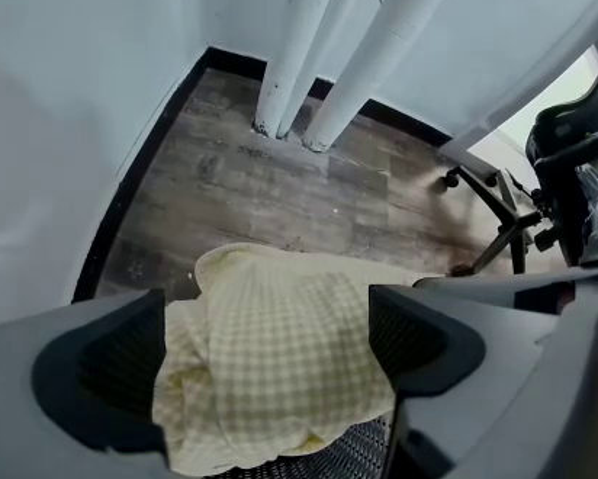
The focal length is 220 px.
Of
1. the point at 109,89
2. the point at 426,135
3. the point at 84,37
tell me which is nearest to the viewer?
the point at 84,37

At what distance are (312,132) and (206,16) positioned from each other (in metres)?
0.47

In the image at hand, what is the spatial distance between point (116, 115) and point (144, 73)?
11.3 cm

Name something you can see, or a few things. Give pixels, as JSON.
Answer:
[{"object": "yellow checked cloth", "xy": [276, 401]}]

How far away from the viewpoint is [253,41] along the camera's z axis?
45.7 centimetres

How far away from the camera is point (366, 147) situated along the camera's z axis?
0.68 m

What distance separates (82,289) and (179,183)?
12.82 inches

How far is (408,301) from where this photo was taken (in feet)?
0.34

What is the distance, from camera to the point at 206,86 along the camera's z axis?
1.750 ft

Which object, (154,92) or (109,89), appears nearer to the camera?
(109,89)

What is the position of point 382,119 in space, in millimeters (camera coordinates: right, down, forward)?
(328, -429, 718)

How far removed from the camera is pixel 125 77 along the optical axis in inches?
9.26

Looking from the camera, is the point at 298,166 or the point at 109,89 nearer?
the point at 109,89

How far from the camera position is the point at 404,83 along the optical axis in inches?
22.01

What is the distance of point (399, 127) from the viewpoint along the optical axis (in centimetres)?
74.1

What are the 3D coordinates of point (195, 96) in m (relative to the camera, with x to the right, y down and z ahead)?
(-0.313, -0.430, 0.515)

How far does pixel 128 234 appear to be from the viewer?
415mm

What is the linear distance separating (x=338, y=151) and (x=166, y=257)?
57.0 centimetres
